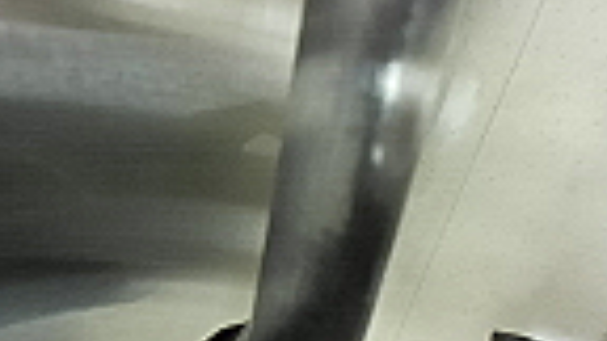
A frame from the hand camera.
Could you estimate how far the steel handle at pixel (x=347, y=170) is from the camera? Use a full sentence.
The steel handle at pixel (x=347, y=170) sits 3.5 inches from the camera.
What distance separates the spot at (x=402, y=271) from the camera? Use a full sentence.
Measured from the camera, the spot at (x=402, y=271) is 30.7 inches away.
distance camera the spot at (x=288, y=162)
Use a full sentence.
From where the picture was taken, the spot at (x=288, y=162) is about 3.7 inches away.
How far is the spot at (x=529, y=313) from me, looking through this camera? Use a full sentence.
The range from the camera to the spot at (x=529, y=313) is 30.4 inches.
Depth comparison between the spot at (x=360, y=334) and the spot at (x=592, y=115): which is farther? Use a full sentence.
Seen from the camera, of the spot at (x=360, y=334) and the spot at (x=592, y=115) the further one is the spot at (x=592, y=115).
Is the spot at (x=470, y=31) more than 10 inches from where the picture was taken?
Yes
